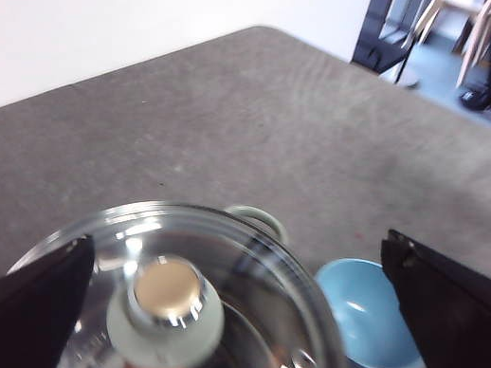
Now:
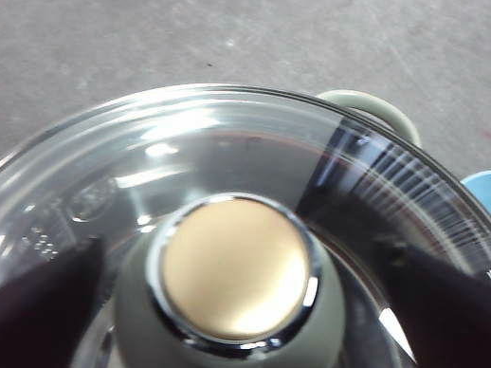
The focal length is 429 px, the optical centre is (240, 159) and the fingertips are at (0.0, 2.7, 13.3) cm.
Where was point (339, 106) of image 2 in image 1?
[237, 216]
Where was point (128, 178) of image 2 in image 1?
[107, 264]
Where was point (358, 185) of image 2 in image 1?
[246, 263]
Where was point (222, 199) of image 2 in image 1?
[167, 262]
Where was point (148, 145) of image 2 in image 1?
[119, 240]
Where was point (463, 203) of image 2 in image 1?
[302, 271]
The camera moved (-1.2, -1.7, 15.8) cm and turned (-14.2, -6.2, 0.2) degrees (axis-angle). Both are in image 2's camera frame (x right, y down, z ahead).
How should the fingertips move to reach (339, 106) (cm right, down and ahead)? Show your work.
Match in image 1: (237, 216)
Lens distortion: small
Without the rotation = (237, 216) rotated by (14.2, 6.2, -0.2) degrees = (284, 109)
Disparity in x = 284 − 339 = -55 px
Pixels from centre = 284 − 240 = 44 px
Depth = (focal length × move right − pixels from centre × move ahead) / disparity = (429 × (-1.2) − 44 × 15.8) / (-55) = (-514.8 − 695.2) / (-55) = -1210 / (-55) = 22.0 cm
Right of the camera = (x − centre x) × depth / focal length = (339 − 240) × 22.0 / 429 = 5.1 cm
Down from the camera = (y − centre y) × depth / focal length = (106 − 159) × 22.0 / 429 = -2.7 cm
Offset = (right, down, depth) − fingertips = (5.1, -2.7, 22.0) − (0.0, 2.7, 13.3) = (5.1, -5.4, 8.7) cm
Between the fingers? no
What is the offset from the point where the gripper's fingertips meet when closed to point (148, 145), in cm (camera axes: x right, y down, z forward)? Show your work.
Match in image 1: (119, 240)
Lens distortion: small, but the shift is too small to rely on once the turn is undone
Depth by eye ≈ 21.4 cm
Right of the camera = (x − centre x) × depth / focal length = (148 − 240) × 21.4 / 429 = -4.6 cm
Down from the camera = (y − centre y) × depth / focal length = (145 − 159) × 21.4 / 429 = -0.7 cm
Offset = (right, down, depth) − fingertips = (-4.6, -0.7, 21.4) − (0.0, 2.7, 13.3) = (-4.6, -3.4, 8.1) cm
Between the fingers? no
